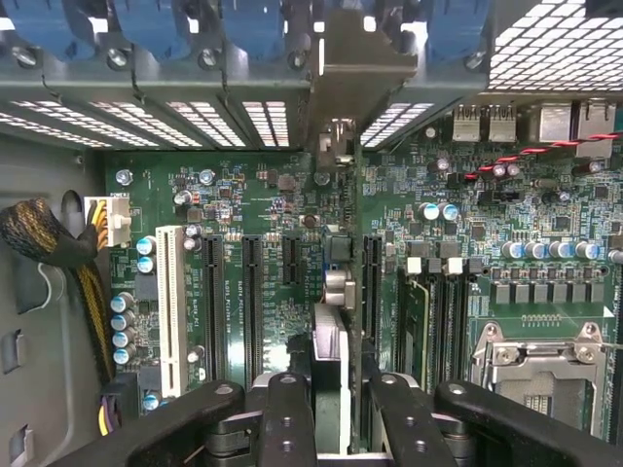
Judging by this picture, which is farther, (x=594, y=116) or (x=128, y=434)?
(x=594, y=116)

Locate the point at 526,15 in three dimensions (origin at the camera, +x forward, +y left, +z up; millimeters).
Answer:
(95, -54, 56)

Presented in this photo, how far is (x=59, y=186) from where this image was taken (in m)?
0.169

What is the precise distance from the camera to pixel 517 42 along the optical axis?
0.113 meters

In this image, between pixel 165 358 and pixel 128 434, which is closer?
pixel 128 434

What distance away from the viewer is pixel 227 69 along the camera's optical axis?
0.087 m

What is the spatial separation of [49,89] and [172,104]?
28 millimetres

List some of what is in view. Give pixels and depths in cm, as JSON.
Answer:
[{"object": "gpu", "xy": [331, 364], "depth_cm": 12.0}, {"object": "motherboard", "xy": [243, 205], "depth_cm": 19.8}]

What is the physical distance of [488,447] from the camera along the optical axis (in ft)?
0.304

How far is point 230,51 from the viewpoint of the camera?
8.6 cm

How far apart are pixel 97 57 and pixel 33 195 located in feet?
0.310

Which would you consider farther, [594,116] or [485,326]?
[485,326]

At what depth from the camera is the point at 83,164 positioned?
0.186 meters

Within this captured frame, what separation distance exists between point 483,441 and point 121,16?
12.4cm

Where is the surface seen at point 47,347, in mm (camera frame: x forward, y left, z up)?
(160, 111, -46)

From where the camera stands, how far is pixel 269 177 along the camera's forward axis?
0.644 feet

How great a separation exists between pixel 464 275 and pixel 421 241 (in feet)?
0.090

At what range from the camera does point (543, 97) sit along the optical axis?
0.543 ft
